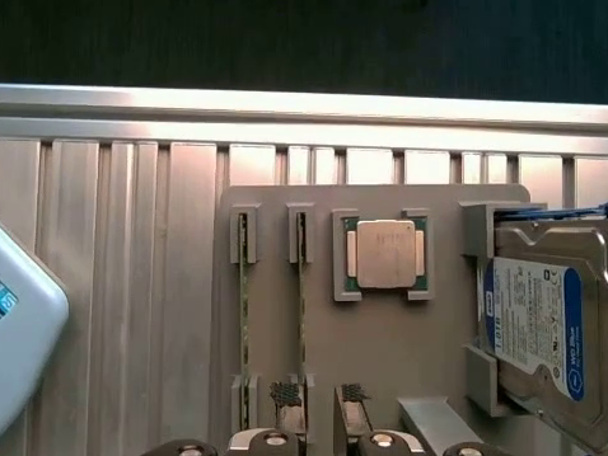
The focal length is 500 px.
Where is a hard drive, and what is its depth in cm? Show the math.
Position in the image: (589, 357)
Endpoints: (579, 219), (588, 452)
Span in the image = √((588 − 579)² + (452 − 219)²) = 233 px
Physical span ≈ 10.0 cm
Distance = focal length × physical span ÷ span in the image = 500 × 10.0 ÷ 233 = 21.5 cm
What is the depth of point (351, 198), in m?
0.334
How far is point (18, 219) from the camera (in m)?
0.333
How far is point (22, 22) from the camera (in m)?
1.168
